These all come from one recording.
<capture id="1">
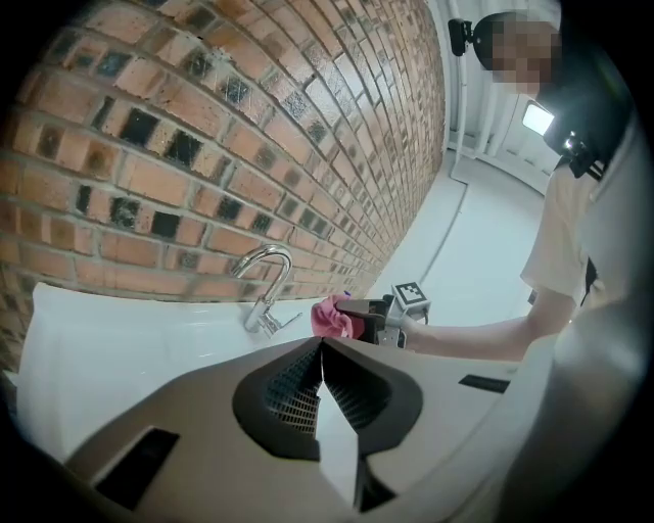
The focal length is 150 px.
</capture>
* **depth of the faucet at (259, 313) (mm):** 364
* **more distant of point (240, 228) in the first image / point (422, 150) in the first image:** point (422, 150) in the first image
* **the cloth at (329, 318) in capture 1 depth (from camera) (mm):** 320
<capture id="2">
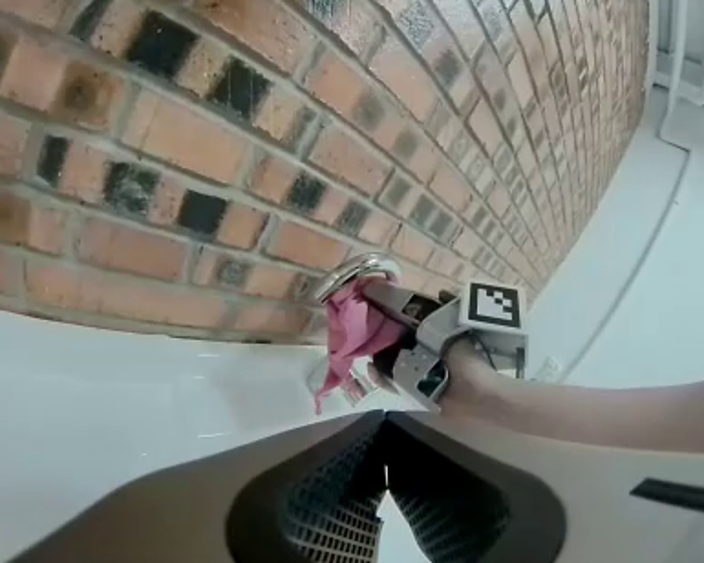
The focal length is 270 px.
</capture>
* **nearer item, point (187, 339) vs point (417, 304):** point (417, 304)
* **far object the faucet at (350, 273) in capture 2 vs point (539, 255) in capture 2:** point (539, 255) in capture 2
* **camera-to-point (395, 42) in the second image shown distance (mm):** 243
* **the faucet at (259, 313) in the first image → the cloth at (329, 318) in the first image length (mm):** 183
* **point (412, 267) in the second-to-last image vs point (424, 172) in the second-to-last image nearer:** point (424, 172) in the second-to-last image
